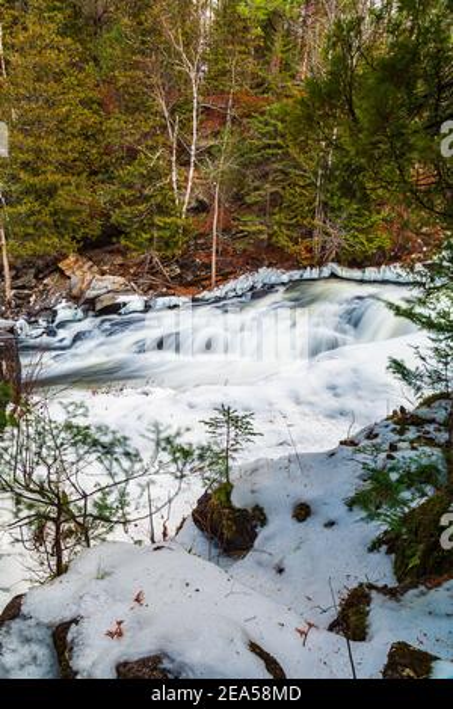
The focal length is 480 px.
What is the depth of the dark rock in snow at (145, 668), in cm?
177.3
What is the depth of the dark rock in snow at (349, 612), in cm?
262.7
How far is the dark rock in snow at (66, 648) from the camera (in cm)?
198.1
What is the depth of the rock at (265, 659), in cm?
192.2
